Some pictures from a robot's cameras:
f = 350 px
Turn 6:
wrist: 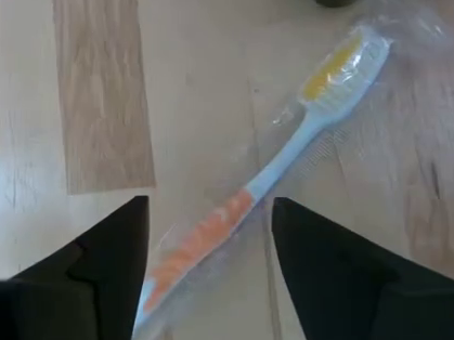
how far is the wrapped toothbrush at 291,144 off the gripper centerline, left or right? 30mm to the right
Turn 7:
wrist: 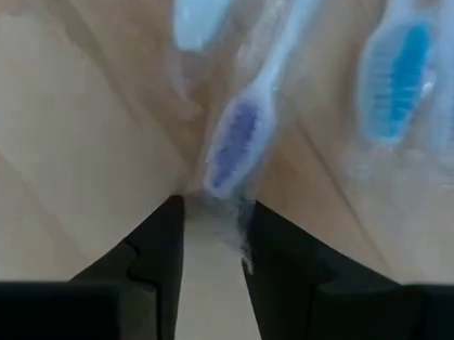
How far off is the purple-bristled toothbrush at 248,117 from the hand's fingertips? 32mm
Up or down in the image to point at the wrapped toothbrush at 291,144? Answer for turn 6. up
